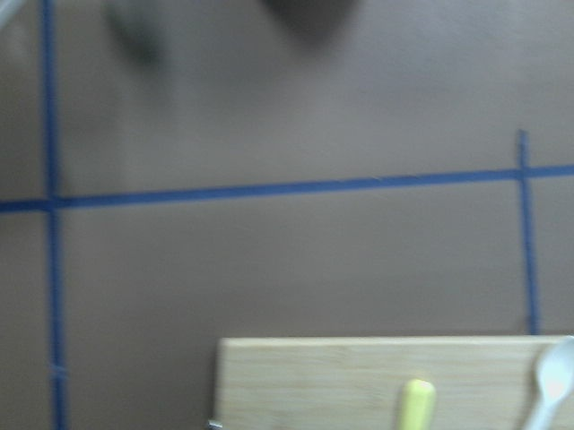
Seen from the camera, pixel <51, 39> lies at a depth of 344 millimetres.
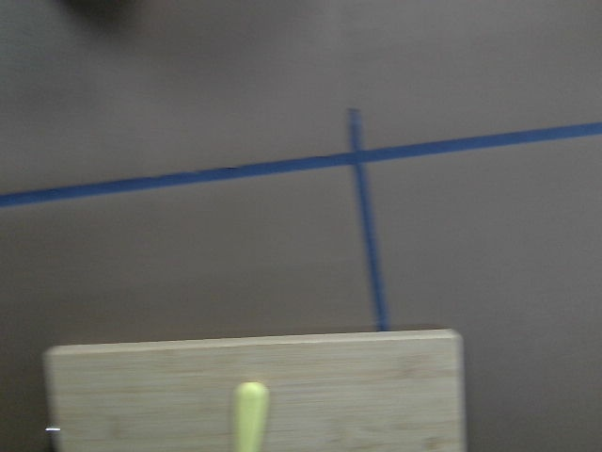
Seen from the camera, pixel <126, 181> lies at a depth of 355 millimetres.
